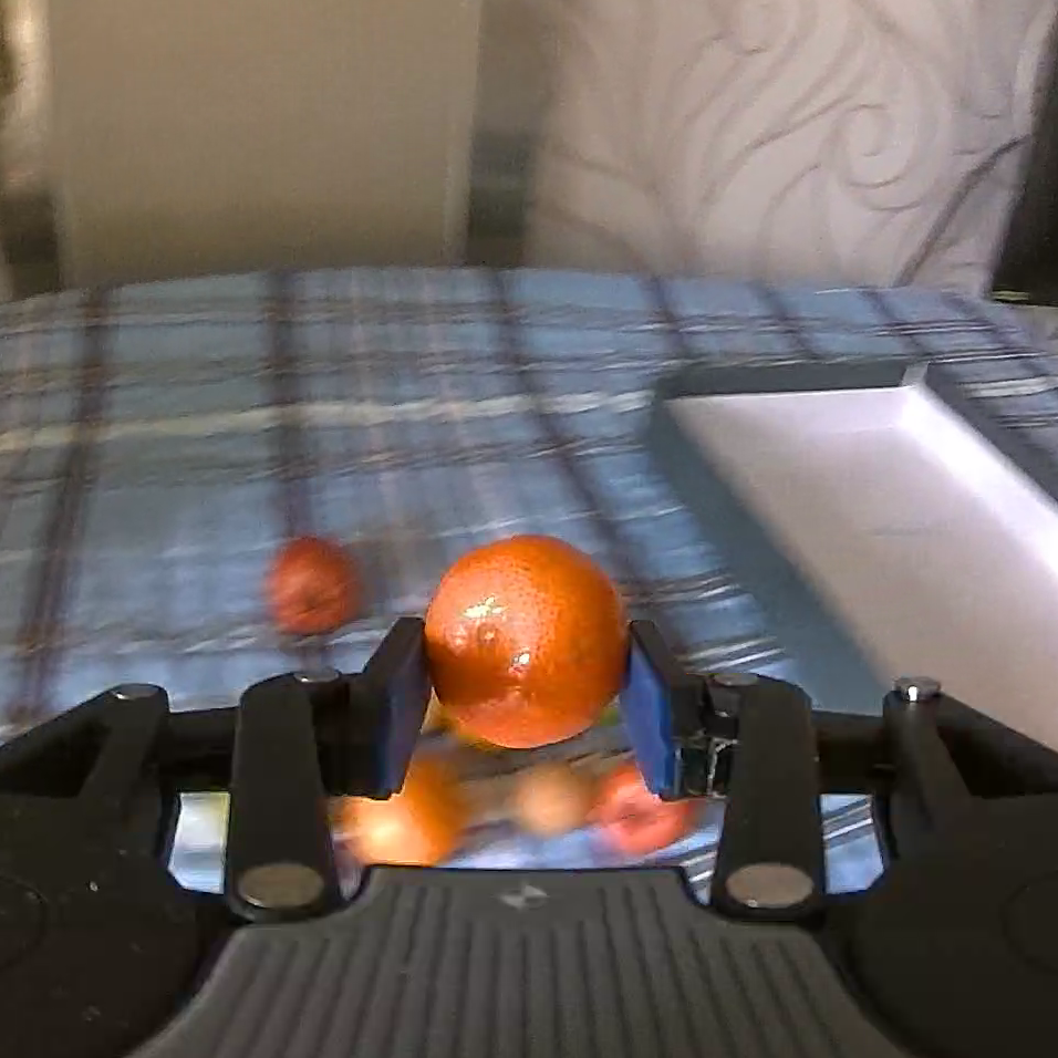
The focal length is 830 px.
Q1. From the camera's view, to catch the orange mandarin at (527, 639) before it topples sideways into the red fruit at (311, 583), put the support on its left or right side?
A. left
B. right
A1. A

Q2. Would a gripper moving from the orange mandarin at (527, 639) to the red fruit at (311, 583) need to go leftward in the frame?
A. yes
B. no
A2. A

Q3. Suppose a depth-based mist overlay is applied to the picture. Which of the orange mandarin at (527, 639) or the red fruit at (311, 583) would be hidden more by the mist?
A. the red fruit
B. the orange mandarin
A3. A

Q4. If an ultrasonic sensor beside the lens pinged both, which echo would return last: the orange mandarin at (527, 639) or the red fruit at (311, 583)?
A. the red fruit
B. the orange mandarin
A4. A

